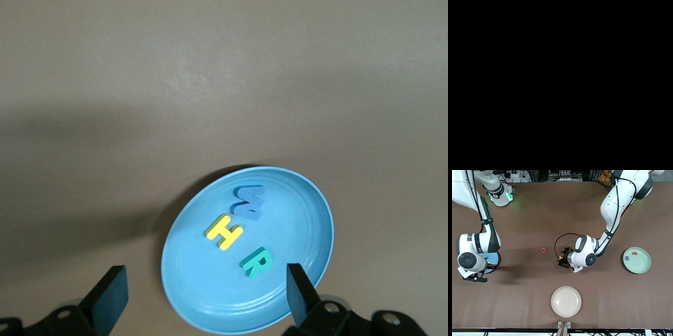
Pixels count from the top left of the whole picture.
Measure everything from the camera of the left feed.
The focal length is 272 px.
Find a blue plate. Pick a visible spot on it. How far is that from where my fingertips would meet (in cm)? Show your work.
Where the fingertips would meet: pixel (207, 267), depth ≈ 16.4 cm
Blue plate: pixel (280, 217), depth ≈ 31.2 cm
Ahead = object depth - fingertip depth = 31.2 - 16.4 = 14.8 cm
Right of the fingertips ≈ 7.4 cm
Down from the fingertips ≈ -0.4 cm
Total distance = √(ahead² + right² + down²) = √(14.8² + 7.4² + (-0.4)²) = 16.6 cm
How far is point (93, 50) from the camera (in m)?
0.223
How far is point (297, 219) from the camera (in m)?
0.319
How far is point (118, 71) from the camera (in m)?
0.231
